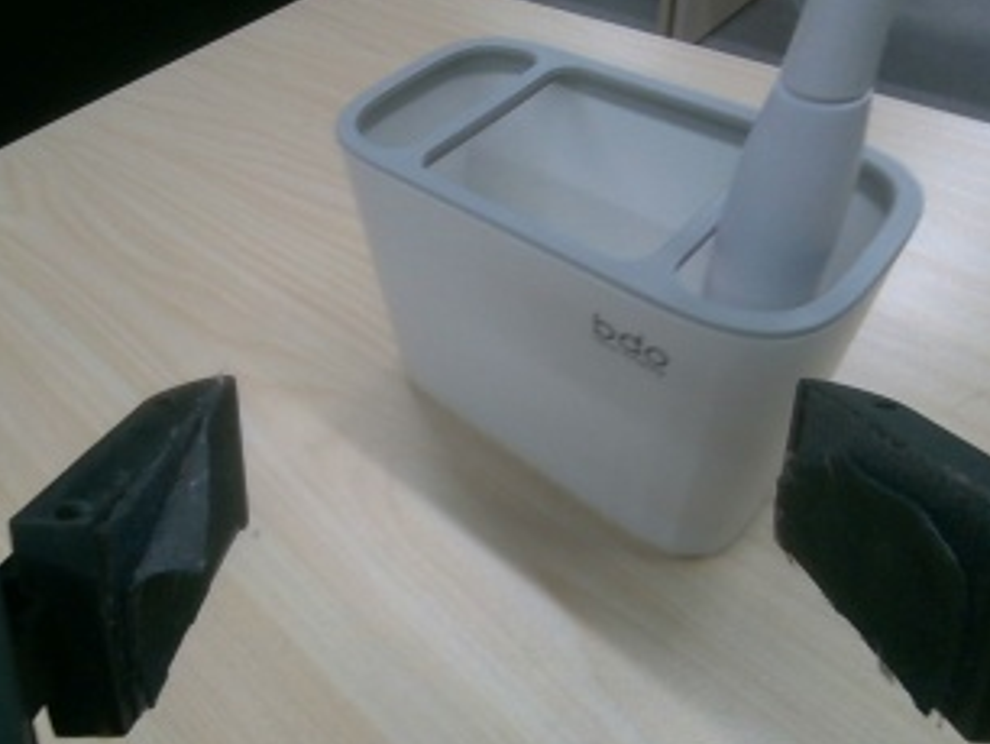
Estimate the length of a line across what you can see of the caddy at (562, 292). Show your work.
True size ~ 12.7 cm
Opposite edges: (486, 432), (674, 89)
Size in the image = sqrt((674 - 486)**2 + (432 - 89)**2) = 391 px
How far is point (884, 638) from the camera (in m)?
0.078
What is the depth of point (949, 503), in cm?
7.0
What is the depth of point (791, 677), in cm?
20.3
